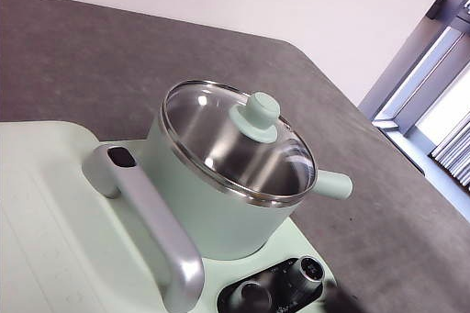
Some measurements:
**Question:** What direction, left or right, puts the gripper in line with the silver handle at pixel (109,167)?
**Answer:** left

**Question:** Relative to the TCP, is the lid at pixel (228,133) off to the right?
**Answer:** no

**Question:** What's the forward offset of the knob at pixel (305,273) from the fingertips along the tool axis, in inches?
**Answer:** 10.0

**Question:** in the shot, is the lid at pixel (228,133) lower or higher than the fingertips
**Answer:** higher

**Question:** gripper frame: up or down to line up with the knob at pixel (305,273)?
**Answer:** down

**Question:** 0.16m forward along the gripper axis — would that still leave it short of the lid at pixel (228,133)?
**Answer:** yes

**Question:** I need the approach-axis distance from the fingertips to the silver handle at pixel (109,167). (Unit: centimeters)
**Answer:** 18.7

